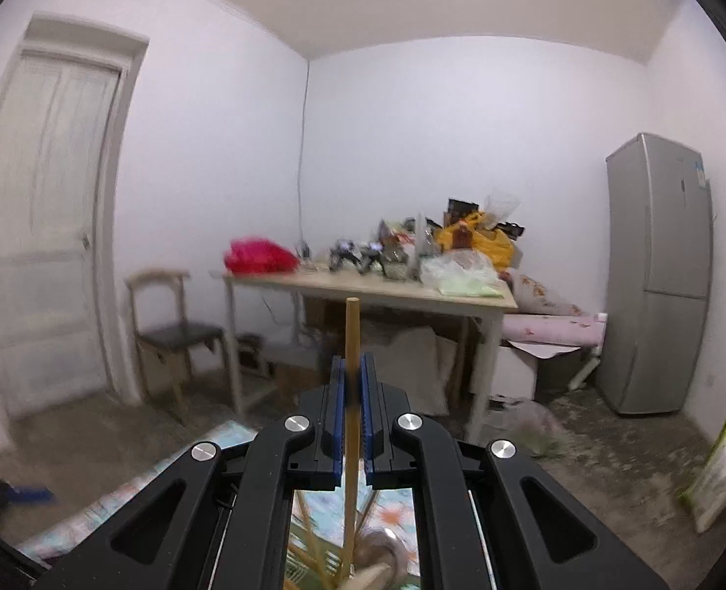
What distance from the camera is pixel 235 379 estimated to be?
135.0 cm

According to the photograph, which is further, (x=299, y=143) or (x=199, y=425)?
(x=299, y=143)

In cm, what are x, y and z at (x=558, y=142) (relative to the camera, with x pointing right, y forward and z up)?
(143.6, 165.0, 109.1)

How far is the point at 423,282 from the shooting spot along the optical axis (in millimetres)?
1065

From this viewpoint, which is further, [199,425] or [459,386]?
[459,386]

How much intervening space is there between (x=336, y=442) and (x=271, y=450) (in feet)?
0.057

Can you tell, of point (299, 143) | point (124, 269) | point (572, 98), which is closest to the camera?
point (124, 269)

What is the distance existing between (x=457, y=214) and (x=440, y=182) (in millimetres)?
516

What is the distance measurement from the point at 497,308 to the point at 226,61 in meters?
2.295

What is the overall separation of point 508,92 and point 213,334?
2.583 meters

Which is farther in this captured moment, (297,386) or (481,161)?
(481,161)

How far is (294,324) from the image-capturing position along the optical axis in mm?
1646

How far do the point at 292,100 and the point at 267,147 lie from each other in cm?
60.2

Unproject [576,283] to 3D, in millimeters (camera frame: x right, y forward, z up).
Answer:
(1507, 1745, 74)

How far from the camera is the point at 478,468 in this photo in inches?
2.54

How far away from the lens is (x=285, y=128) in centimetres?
223.7

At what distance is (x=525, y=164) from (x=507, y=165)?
144 millimetres

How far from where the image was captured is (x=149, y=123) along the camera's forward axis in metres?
1.157

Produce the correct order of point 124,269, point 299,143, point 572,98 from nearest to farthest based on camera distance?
point 124,269 < point 572,98 < point 299,143

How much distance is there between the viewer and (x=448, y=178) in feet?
6.627

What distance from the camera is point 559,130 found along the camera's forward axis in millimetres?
1627

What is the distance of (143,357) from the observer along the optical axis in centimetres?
130.4

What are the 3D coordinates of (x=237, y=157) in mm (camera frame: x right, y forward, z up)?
(-872, 1826, 959)
